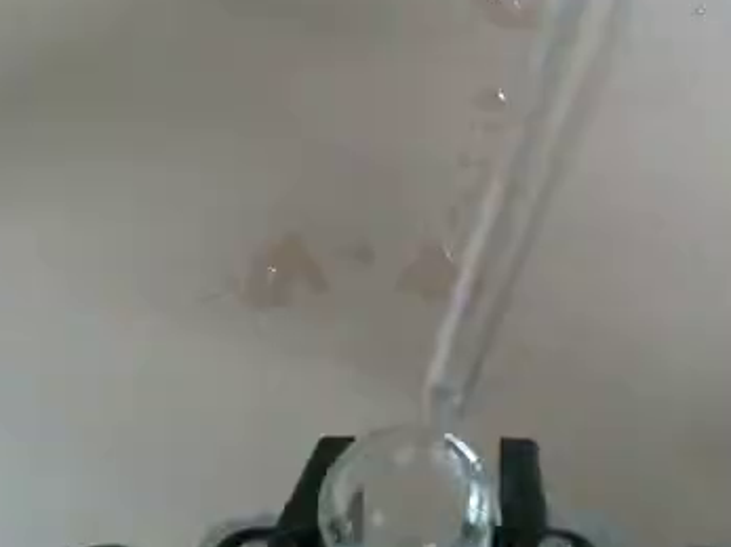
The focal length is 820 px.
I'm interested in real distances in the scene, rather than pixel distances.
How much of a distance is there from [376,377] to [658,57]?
0.161 m

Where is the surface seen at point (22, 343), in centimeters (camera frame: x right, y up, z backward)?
(-12.4, -2.5, -31.8)

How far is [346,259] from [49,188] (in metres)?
0.121

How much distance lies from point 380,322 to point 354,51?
109 mm

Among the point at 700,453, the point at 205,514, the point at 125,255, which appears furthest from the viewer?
the point at 125,255

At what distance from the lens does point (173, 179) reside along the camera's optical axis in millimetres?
323

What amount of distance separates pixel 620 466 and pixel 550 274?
0.228 ft

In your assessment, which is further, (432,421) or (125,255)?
(125,255)

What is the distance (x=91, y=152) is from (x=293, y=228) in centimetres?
8.8

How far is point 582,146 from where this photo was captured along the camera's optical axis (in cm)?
29.7

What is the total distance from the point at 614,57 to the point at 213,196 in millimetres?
162

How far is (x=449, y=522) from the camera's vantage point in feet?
0.412

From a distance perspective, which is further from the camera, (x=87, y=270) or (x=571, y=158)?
(x=87, y=270)

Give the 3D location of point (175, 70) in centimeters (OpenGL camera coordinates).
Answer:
(-7.5, 8.2, -33.4)

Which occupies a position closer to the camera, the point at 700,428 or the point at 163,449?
the point at 700,428

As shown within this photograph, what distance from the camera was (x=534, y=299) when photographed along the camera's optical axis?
0.287 metres

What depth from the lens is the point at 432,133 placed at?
0.309 meters

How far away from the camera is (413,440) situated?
0.133 metres

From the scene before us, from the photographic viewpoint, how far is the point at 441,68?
0.314m

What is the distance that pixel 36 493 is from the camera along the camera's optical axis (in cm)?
30.4

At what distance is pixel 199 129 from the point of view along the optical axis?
0.326 metres

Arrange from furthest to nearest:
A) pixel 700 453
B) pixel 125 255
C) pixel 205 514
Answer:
1. pixel 125 255
2. pixel 205 514
3. pixel 700 453

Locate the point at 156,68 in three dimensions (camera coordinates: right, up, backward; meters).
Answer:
(-0.083, 0.083, -0.336)
